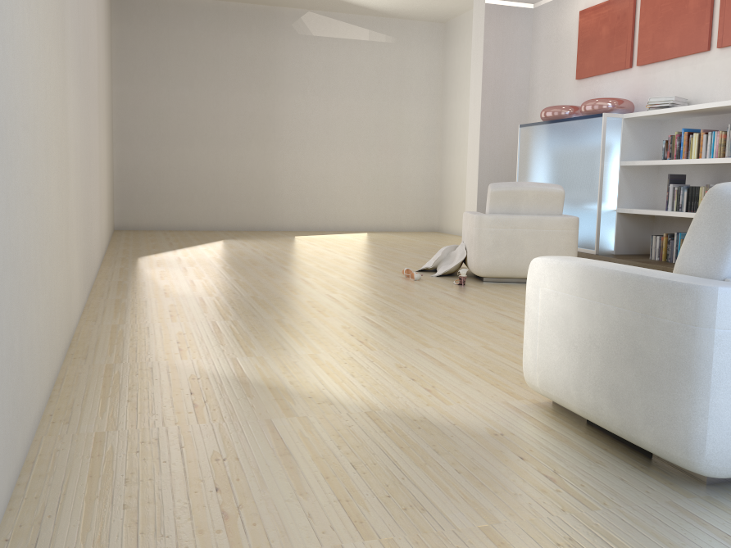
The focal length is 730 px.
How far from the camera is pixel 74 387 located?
2814mm

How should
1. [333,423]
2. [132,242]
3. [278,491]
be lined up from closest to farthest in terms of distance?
[278,491]
[333,423]
[132,242]

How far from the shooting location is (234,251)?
838 centimetres

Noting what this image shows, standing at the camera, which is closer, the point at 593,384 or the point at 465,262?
the point at 593,384

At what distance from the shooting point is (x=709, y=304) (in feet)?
6.11

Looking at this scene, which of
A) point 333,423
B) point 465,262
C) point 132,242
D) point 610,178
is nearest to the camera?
point 333,423

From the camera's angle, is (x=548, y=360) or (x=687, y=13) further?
(x=687, y=13)

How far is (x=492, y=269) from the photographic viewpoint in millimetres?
6091

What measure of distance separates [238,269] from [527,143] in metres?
3.84

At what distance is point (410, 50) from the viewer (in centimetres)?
1227

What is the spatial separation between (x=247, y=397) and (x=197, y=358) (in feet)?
2.19

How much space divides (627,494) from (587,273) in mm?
696

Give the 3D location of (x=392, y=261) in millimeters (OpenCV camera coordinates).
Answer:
(290, -130, 7653)

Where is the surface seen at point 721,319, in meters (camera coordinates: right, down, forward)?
(0.91, 0.12, 1.86)

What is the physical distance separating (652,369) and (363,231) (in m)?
10.5

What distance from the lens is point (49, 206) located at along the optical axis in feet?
8.93

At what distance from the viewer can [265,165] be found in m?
11.8

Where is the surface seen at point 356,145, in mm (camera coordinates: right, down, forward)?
(-158, -2164, 12191)

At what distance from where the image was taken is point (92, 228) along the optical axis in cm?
541

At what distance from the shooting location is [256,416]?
8.25 ft

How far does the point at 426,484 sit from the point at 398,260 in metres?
5.90

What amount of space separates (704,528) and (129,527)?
4.49ft
